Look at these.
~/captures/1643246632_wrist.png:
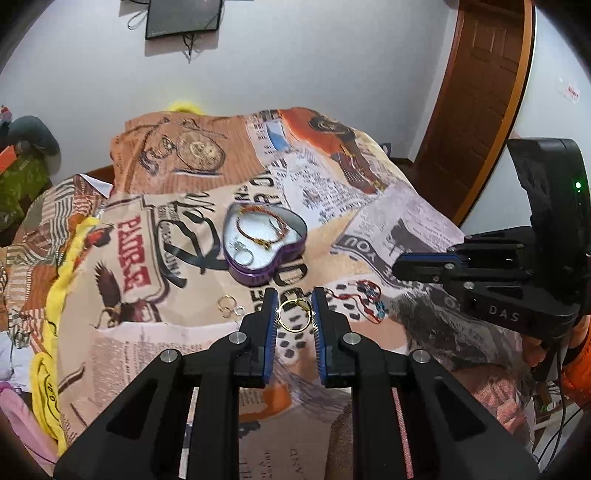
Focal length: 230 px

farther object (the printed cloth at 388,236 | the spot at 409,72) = spot at 409,72
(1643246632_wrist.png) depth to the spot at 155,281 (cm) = 21
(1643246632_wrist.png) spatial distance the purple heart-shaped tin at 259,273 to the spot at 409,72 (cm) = 205
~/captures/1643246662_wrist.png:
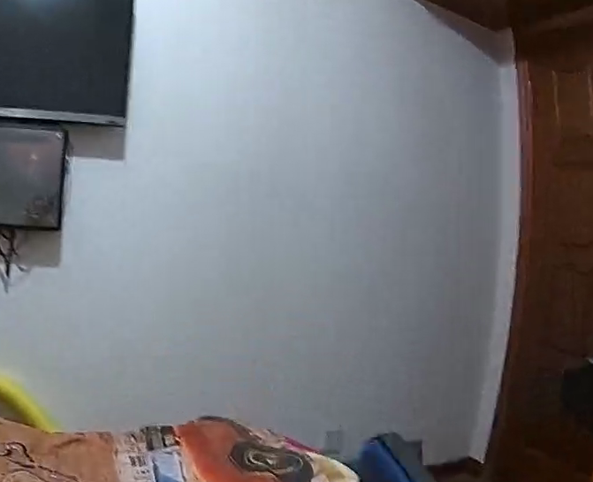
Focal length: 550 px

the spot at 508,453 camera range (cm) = 218
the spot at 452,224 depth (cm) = 222
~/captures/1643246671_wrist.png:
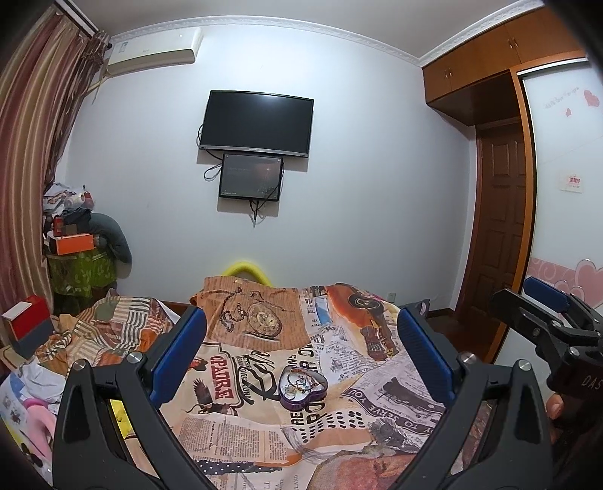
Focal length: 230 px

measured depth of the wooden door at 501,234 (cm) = 148
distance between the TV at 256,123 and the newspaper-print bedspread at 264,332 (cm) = 127
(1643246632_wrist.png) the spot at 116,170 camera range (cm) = 39
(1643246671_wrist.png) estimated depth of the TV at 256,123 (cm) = 136
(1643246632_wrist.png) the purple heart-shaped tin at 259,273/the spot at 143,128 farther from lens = spot at 143,128
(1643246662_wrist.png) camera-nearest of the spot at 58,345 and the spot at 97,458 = spot at 97,458
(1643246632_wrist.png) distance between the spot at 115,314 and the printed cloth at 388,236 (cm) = 35
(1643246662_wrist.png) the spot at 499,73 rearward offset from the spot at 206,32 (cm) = 73
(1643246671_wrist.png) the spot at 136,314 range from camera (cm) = 83
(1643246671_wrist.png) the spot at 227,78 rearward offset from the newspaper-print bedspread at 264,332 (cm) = 61
